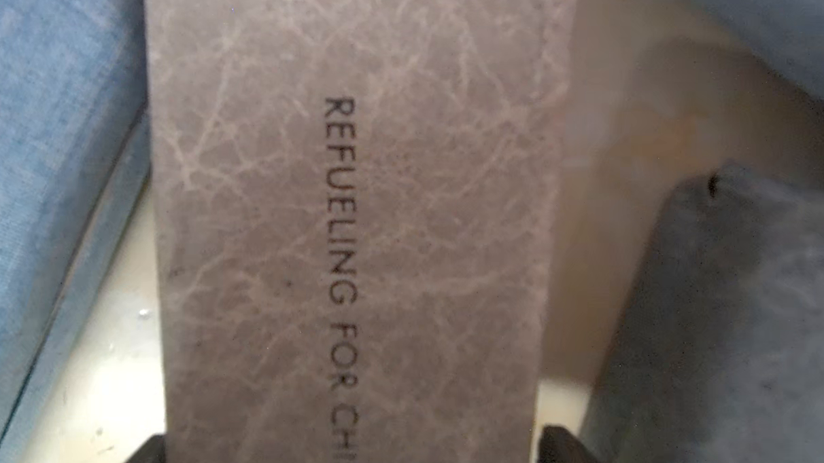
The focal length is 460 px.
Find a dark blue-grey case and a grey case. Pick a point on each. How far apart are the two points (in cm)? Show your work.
Dark blue-grey case: pixel (792, 407), depth ~ 8.4 cm
Grey case: pixel (353, 92), depth ~ 7.1 cm
Difference in the image plane ~ 9.6 cm
Depth difference = 8.4 - 7.1 = 1.3 cm
Distance = sqrt(difference in the image plane**2 + depth difference**2) = sqrt(9.6**2 + 1.3**2) = 9.7 cm
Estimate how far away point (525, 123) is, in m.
0.070
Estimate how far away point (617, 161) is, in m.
0.107
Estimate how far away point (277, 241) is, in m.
0.075
